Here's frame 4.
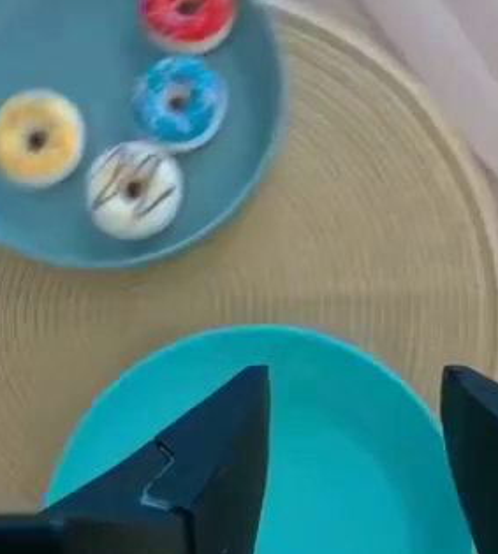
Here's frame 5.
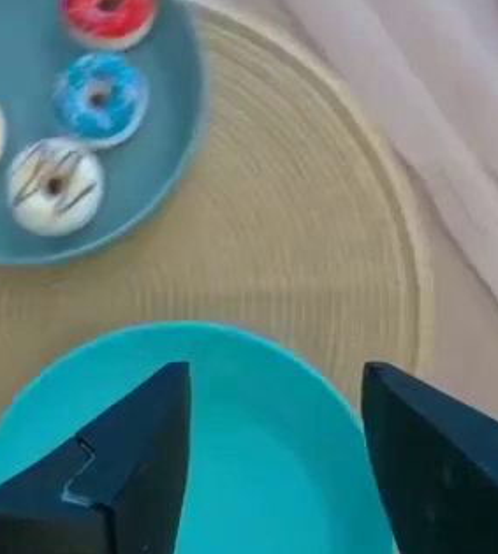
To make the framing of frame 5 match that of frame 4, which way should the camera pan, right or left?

Left.

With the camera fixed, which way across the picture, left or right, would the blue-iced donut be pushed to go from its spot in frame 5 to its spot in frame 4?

Right.

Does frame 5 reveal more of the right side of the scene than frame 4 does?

Yes.

